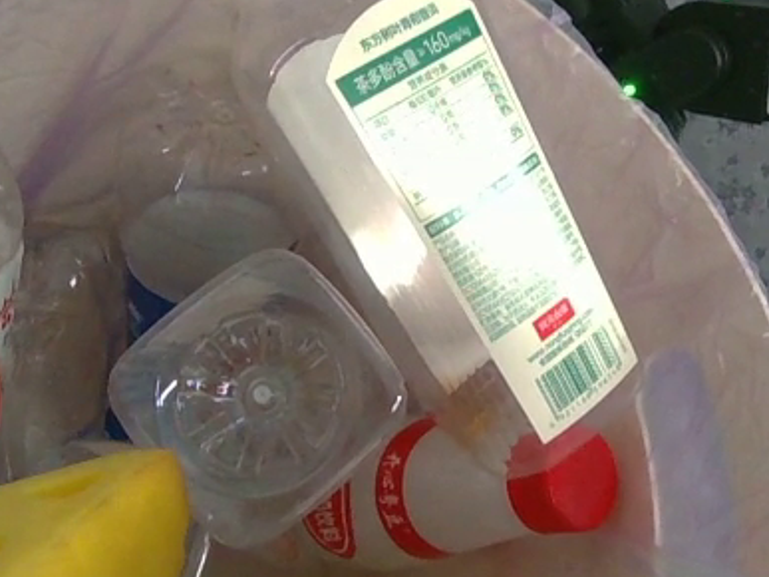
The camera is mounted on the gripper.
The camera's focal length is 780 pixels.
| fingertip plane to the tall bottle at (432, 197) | 101 mm |
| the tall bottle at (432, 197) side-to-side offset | left by 19 mm |
